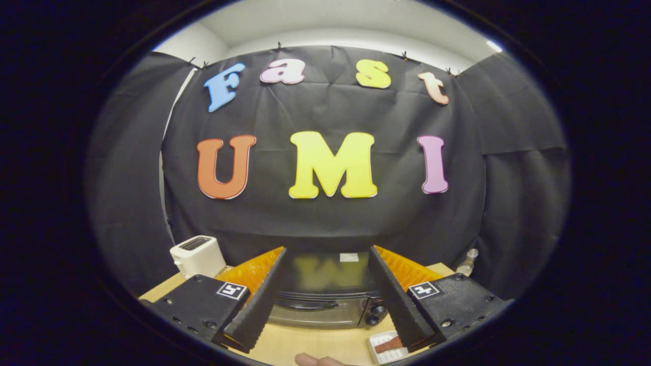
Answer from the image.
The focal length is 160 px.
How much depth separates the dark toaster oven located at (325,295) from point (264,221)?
35.4 centimetres

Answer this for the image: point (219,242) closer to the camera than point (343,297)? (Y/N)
N

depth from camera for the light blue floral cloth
can't see any light blue floral cloth

